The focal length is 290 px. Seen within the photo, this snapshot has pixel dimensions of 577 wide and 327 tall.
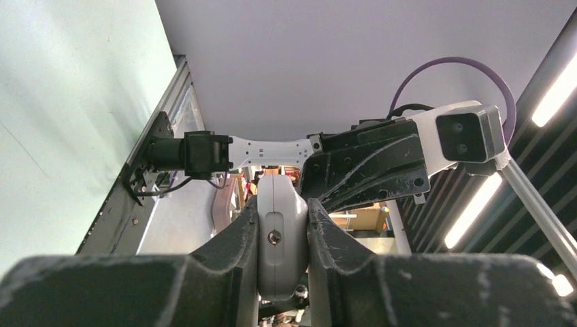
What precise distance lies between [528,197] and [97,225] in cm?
97.0

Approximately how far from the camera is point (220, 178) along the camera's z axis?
106.3cm

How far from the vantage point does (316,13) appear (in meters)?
0.669

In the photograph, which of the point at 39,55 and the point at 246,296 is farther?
the point at 39,55

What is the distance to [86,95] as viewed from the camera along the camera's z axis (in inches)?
15.41

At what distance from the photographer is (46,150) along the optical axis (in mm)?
326

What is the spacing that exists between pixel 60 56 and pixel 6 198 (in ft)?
0.580

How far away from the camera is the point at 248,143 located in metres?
0.559

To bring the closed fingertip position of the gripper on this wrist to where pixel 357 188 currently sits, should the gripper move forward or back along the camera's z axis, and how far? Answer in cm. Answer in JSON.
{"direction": "forward", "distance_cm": 8.9}

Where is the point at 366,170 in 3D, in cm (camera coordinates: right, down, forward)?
(6.2, 0.6, 24.1)

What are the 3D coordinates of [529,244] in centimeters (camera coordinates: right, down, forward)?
(182.5, 62.0, 221.7)

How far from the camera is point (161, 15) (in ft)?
2.175

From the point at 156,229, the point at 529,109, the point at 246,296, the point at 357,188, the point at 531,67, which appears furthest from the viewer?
the point at 529,109

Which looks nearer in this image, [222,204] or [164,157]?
[164,157]

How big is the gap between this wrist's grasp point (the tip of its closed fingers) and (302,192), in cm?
10.3

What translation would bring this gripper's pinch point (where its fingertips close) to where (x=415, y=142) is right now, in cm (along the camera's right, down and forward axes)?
(10.5, -3.7, 9.2)

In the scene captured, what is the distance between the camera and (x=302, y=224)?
113 mm

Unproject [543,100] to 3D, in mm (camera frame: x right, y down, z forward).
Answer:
(1753, -439, 2009)

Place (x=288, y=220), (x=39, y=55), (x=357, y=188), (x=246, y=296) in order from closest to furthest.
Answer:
1. (x=246, y=296)
2. (x=288, y=220)
3. (x=357, y=188)
4. (x=39, y=55)

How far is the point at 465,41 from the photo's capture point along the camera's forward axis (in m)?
0.718

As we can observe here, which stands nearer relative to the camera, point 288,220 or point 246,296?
point 246,296

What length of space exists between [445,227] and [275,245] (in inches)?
149.28

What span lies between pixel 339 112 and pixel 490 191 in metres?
2.479

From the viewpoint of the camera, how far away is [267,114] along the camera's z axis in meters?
0.874

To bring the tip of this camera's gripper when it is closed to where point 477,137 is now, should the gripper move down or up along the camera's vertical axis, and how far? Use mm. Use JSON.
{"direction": "up", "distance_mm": 40}

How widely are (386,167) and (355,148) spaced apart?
33 millimetres

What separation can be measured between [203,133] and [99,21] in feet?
0.724
